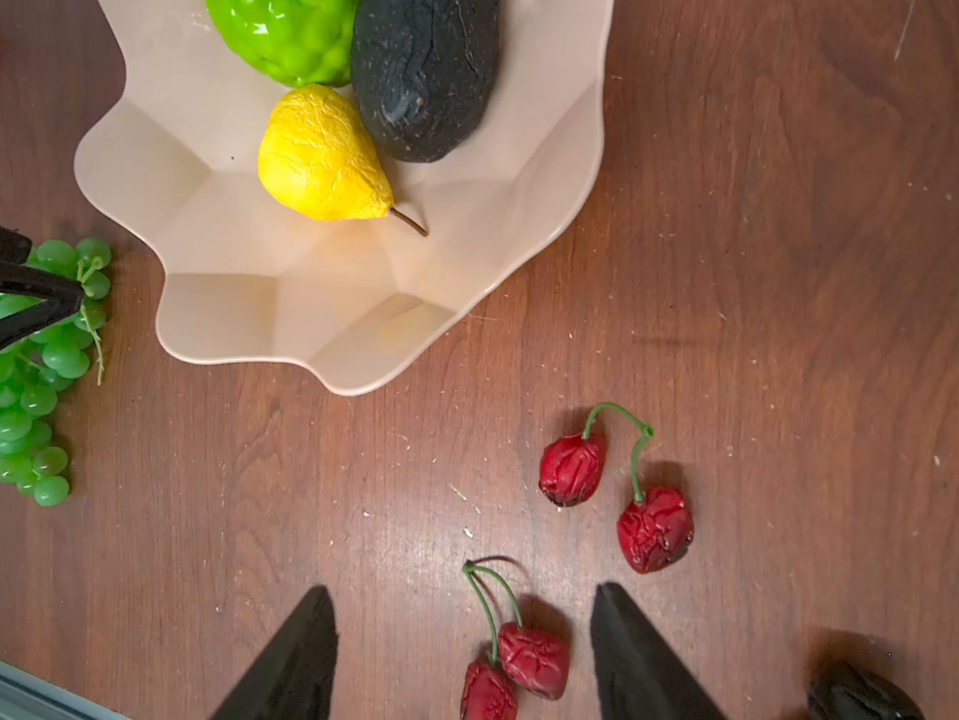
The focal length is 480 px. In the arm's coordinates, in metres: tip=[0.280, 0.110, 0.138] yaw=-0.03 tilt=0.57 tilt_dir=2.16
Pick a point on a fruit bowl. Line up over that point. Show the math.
Fruit bowl: pixel (336, 299)
Going straight down, the gripper lands at: (554, 465)
Offset right in the picture ≈ -0.100 m
Offset up in the picture ≈ 0.066 m
Picture right, in the arm's axes = (cos(yaw), sin(yaw)) = (cos(-0.03), sin(-0.03)) = (1.000, -0.030)
Picture up, in the arm's axes = (-sin(yaw), cos(yaw)) = (0.030, 1.000)
Move = offset right · picture right + offset up · picture up = -0.100 · (1.000, -0.030) + 0.066 · (0.030, 1.000) = (-0.098, 0.069) m
New position = tip + move = (0.280, 0.110) + (-0.098, 0.069) = (0.182, 0.179) m
Length of the move = √((-0.098)² + 0.069²) = 0.120 m
Lined up to begin with (within 0.02 m)? 0.120 ≥ 0.02, so no
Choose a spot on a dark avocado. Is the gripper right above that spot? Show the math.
Dark avocado: pixel (427, 24)
Going straight down, the gripper lands at: (554, 465)
Offset right in the picture ≈ -0.039 m
Offset up in the picture ≈ 0.155 m
Picture right, in the arm's axes = (cos(yaw), sin(yaw)) = (cos(-0.03), sin(-0.03)) = (1.000, -0.030)
Picture up, in the arm's axes = (-sin(yaw), cos(yaw)) = (0.030, 1.000)
Move = offset right · picture right + offset up · picture up = -0.039 · (1.000, -0.030) + 0.155 · (0.030, 1.000) = (-0.034, 0.156) m
New position = tip + move = (0.280, 0.110) + (-0.034, 0.156) = (0.246, 0.266) m
Length of the move = √((-0.034)² + 0.156²) = 0.160 m
Lined up (within 0.02 m)? 0.160 ≥ 0.02, so no
